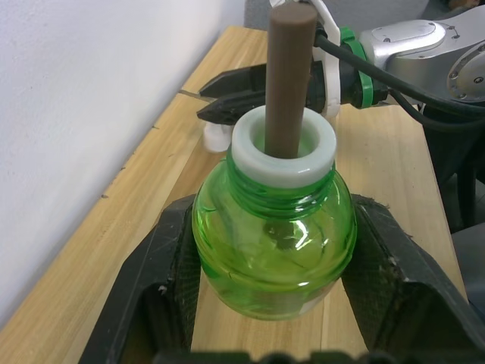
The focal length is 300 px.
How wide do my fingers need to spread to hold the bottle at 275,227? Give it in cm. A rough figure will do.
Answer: 4 cm
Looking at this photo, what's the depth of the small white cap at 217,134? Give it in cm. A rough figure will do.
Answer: 28 cm
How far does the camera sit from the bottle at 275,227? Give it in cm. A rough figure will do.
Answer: 7 cm
